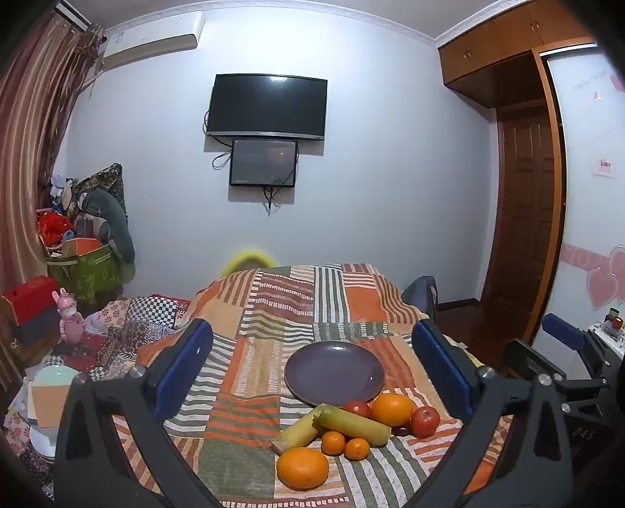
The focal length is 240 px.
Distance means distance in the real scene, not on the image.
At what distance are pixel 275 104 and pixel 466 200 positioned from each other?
1.690 meters

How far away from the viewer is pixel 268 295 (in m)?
0.688

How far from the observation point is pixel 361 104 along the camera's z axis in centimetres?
140.5

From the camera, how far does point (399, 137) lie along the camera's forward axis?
4.957 feet

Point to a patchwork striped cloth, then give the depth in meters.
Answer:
(273, 312), 0.644 meters

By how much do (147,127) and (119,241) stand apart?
0.771 meters

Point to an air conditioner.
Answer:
(152,42)

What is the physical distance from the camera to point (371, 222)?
5.303ft

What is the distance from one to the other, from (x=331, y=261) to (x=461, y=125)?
5.408 feet

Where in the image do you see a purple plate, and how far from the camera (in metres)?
(334, 371), 0.444 metres

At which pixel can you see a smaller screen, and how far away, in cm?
[263, 163], 131.6 cm

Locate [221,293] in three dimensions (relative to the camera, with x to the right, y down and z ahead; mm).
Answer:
(-264, 119, 649)

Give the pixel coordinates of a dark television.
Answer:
[268, 106]

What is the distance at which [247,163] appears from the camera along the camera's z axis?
1297mm

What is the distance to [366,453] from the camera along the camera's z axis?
23.1 centimetres

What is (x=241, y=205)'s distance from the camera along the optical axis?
56.06 inches

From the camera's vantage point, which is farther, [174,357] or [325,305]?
[325,305]

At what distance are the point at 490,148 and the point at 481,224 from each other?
2.511 ft

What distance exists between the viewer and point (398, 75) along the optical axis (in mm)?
1388

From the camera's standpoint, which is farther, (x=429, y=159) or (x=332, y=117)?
(x=429, y=159)

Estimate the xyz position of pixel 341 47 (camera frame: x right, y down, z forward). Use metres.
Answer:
(0.201, -1.484, 1.268)

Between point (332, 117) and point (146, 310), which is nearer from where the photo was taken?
point (146, 310)
